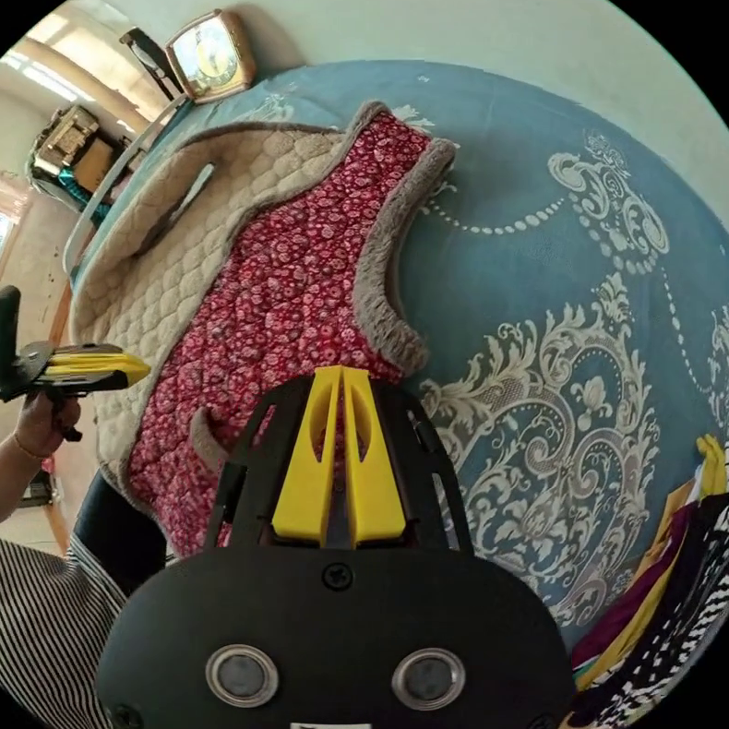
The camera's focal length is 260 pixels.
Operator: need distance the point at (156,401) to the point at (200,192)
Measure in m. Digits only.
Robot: 0.381
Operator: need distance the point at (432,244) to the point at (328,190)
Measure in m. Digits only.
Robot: 0.137
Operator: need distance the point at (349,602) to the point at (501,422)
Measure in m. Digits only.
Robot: 0.220
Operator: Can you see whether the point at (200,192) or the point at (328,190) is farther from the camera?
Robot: point at (200,192)
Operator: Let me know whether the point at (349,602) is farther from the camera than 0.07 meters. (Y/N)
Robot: N
